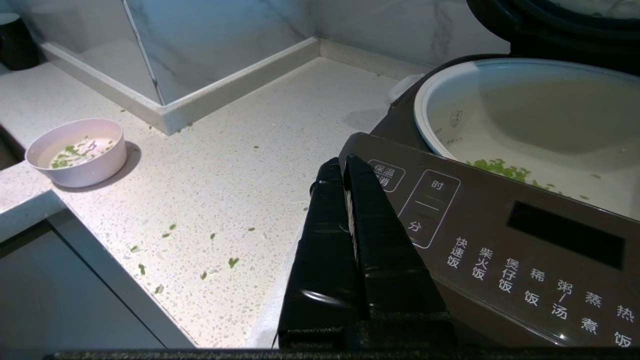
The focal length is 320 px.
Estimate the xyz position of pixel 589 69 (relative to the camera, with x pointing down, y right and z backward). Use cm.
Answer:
(-11.4, 26.5, -32.3)

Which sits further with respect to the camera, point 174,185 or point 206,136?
point 206,136

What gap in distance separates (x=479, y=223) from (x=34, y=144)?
22.74 inches

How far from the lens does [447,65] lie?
36.1 cm

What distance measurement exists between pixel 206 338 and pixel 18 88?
2.401 feet

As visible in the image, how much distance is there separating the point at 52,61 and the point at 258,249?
2.450ft

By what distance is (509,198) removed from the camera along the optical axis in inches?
6.40

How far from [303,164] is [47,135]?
0.380m

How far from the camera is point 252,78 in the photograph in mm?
645

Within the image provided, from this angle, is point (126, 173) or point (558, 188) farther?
point (126, 173)

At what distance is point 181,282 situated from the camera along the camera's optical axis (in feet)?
1.161

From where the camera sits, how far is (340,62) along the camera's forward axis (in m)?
0.751

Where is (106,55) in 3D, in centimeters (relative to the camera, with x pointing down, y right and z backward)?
(-22.4, -37.7, -55.9)

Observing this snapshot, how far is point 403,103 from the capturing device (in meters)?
0.308

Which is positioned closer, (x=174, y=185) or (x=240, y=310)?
(x=240, y=310)

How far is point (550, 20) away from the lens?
323 mm

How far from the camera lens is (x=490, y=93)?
0.361 m
